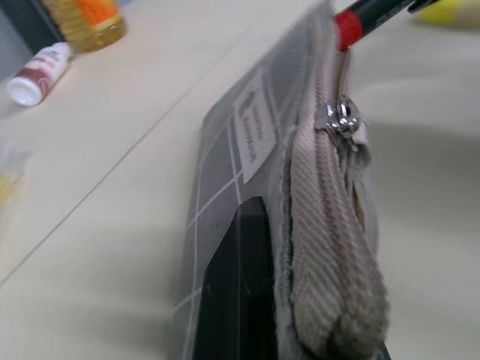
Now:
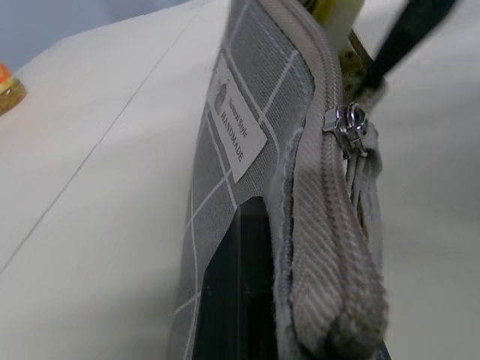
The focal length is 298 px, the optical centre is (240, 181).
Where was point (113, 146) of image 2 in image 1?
[209, 92]
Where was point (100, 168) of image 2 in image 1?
[196, 110]
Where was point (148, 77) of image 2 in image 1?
[248, 34]
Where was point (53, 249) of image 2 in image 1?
[150, 170]
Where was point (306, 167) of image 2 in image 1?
moved
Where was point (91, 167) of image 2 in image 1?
[187, 108]
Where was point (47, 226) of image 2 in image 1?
[144, 151]
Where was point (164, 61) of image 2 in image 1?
[265, 21]
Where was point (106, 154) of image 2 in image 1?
[202, 98]
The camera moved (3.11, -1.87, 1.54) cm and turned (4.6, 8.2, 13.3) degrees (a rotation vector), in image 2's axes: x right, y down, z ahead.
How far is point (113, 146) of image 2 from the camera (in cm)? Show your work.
Same point in image 1: (209, 92)
Lens distortion: small
Corrected for the turn = (209, 92) rotated by (-4.6, -8.2, -13.3) degrees = (149, 130)
Shift in x = 149 − 113 = 36 px
Pixels from centre = 149 − 240 = -91 px
Depth = (focal length × move right − pixels from centre × move ahead) / shift = (298 × 3.11 − (-91) × 1.54) / 36 = (926.78 − (-140.14)) / 36 = 1066.92 / 36 = 29.6 cm
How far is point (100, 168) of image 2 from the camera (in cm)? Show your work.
Same point in image 1: (196, 110)
Lens distortion: small
Corrected for the turn = (196, 110) rotated by (-4.6, -8.2, -13.3) degrees = (140, 150)
Shift in x = 140 − 100 = 40 px
Pixels from centre = 140 − 240 = -100 px
Depth = (focal length × move right − pixels from centre × move ahead) / shift = (298 × 3.11 − (-100) × 1.54) / 40 = (926.78 − (-154)) / 40 = 1080.78 / 40 = 27.0 cm
